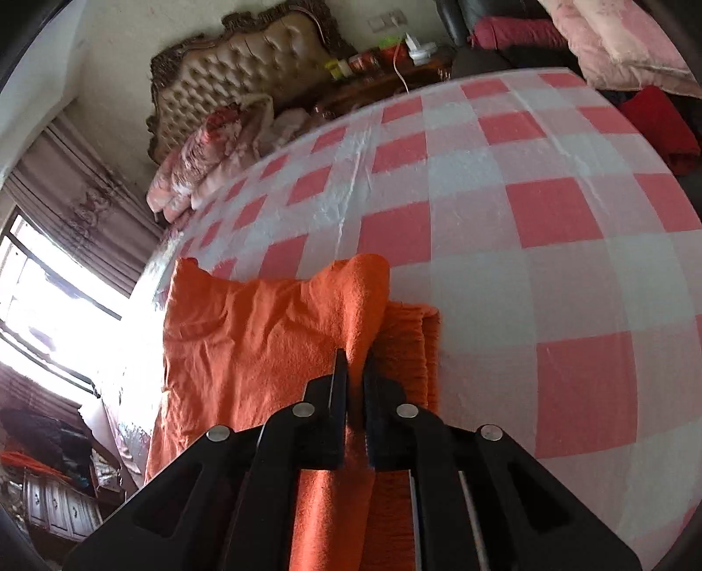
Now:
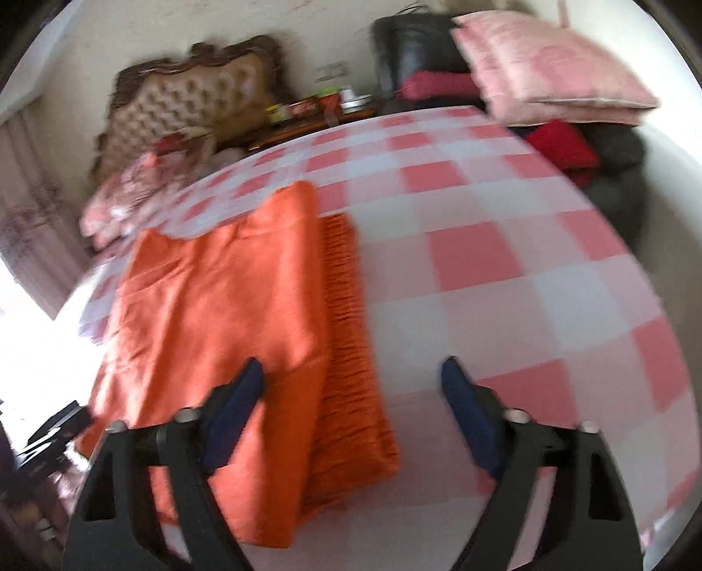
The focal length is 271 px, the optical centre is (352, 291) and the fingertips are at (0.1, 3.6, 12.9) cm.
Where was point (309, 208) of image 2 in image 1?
[372, 307]
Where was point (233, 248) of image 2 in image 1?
[278, 337]
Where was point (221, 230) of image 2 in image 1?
[264, 294]
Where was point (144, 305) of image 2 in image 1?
[191, 367]
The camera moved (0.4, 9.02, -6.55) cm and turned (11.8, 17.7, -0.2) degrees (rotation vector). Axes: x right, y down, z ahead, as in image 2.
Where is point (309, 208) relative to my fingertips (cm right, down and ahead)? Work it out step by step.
Match in image 1: (372, 307)
Lens distortion: small
Corrected for the turn = (372, 307) rotated by (-11.8, -17.7, 0.2) degrees = (286, 366)
Shift in y = 366 − 208 = 158 px
Pixels from centre = 366 − 291 = 75 px
Depth = (focal length × move down − pixels from centre × move ahead) / shift = (271 × 9.02 − 75 × (-6.55)) / 158 = (2444.42 − (-491.25)) / 158 = 2935.67 / 158 = 18.6 cm
Right of the camera ≈ -3.1 cm
Down from the camera ≈ -5.9 cm
Offset = (right, down, depth) − fingertips = (-3.1, -5.9, 18.6) − (0.1, 3.6, 12.9) = (-3.2, -9.5, 5.7) cm
Between the fingers? no
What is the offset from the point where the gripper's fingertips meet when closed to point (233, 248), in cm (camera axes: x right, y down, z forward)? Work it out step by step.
Match in image 1: (278, 337)
Lens distortion: small
Corrected for the turn = (278, 337) rotated by (-11.8, -17.7, 0.2) degrees = (167, 410)
Shift in y = 410 − 248 = 162 px
Pixels from centre = 410 − 291 = 119 px
Depth = (focal length × move down − pixels from centre × move ahead) / shift = (271 × 9.02 − 119 × (-6.55)) / 162 = (2444.42 − (-779.45)) / 162 = 3223.87 / 162 = 19.9 cm
Right of the camera ≈ -9.5 cm
Down from the camera ≈ -3.4 cm
Offset = (right, down, depth) − fingertips = (-9.5, -3.4, 19.9) − (0.1, 3.6, 12.9) = (-9.6, -7.0, 7.0) cm
Between the fingers? no
